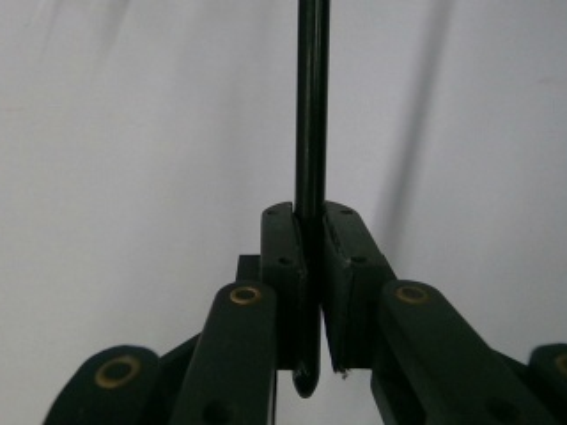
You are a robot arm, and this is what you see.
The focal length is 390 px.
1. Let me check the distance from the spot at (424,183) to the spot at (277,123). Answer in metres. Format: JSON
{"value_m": 0.07}
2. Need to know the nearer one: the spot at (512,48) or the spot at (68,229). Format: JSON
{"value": "spot at (512,48)"}
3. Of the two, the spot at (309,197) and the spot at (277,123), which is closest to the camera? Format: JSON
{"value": "spot at (309,197)"}
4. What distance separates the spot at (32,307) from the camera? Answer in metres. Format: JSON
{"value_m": 0.21}
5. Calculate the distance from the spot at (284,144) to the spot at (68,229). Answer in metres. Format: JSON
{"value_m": 0.14}
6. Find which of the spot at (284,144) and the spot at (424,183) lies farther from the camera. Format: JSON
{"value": "spot at (284,144)"}
